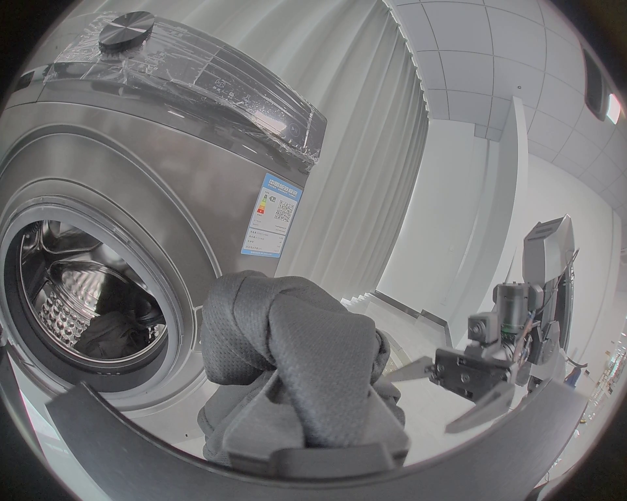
The distance separating the surface at 377,136 and the surface at 203,384 is roughly 59.2 in.
The camera is separated from the surface at 329,100 by 28.3 in.
The nearer to the camera, of the surface at 423,256 and the surface at 377,136, is the surface at 377,136.
The distance between the lens and the surface at 203,384 is 9.2 in.
